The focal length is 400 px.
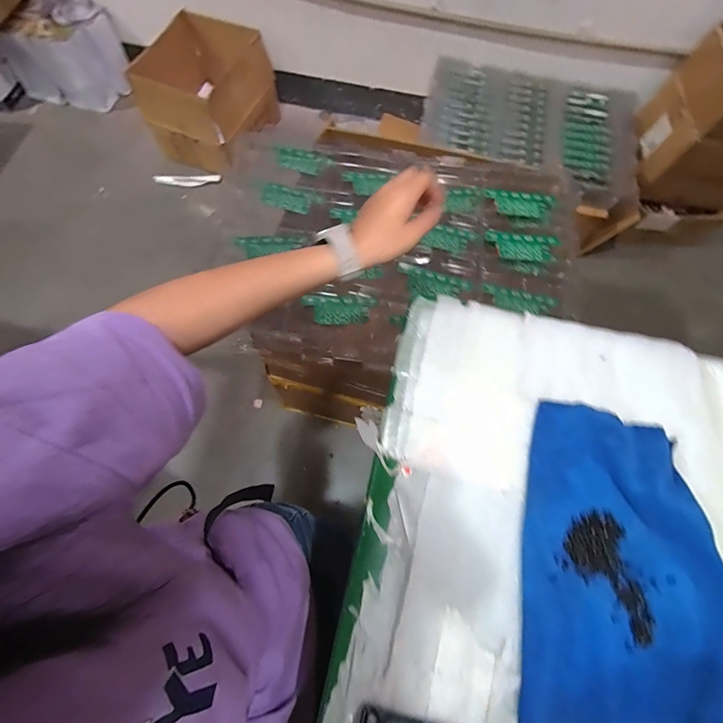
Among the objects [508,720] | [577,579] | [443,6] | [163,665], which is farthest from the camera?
[443,6]

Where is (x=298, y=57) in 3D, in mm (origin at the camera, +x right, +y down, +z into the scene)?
(-233, -1118, 1463)

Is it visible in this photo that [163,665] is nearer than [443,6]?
Yes

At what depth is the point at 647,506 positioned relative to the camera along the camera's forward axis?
0.32 meters

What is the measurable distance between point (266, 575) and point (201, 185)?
1451 mm

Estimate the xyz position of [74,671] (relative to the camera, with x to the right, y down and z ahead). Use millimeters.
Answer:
(-122, 132, 169)

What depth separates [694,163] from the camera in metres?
1.16

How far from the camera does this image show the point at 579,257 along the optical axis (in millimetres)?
1374

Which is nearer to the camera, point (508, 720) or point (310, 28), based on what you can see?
point (508, 720)

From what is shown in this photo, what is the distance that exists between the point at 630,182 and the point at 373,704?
1.43 metres

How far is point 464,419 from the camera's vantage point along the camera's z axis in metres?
0.36

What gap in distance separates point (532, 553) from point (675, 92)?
147.8 centimetres

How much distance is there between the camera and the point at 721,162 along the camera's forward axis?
1140mm

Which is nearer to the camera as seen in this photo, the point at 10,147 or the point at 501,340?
the point at 501,340

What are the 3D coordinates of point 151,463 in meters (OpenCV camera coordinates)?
(-0.130, 0.063, 0.246)

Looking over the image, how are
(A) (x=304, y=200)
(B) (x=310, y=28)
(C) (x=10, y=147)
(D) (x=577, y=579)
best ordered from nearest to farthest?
(D) (x=577, y=579) → (A) (x=304, y=200) → (B) (x=310, y=28) → (C) (x=10, y=147)

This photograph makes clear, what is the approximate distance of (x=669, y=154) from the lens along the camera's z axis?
3.838ft

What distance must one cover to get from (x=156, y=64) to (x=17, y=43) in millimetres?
491

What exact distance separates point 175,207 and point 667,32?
1.64m

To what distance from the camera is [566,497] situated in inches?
13.20

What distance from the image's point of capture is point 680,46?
114.0 centimetres

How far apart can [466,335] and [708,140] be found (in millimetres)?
1235

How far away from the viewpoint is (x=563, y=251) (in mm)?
730
